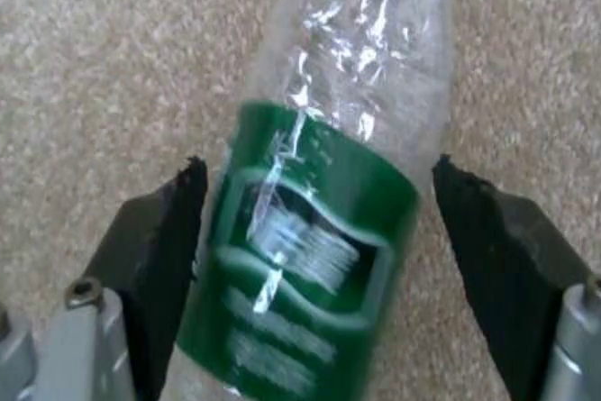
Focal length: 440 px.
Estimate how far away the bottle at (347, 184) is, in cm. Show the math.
Physical size: about 5.7 cm
Edges: (230, 152), (417, 204)
Size in pixels = sqrt((417 - 230)^2 + (204 - 152)^2) = 194 px
Distance = focal length * physical size / size in pixels = 440 * 5.7 / 194 = 12.9 cm
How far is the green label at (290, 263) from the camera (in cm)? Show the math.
Physical size: about 5.6 cm
Edges: (207, 239), (391, 293)
Size in pixels = sqrt((391 - 207)^2 + (293 - 239)^2) = 192 px
Distance = focal length * physical size / size in pixels = 440 * 5.6 / 192 = 12.8 cm
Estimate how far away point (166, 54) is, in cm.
18.3
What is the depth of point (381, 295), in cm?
13.2
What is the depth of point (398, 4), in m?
0.132
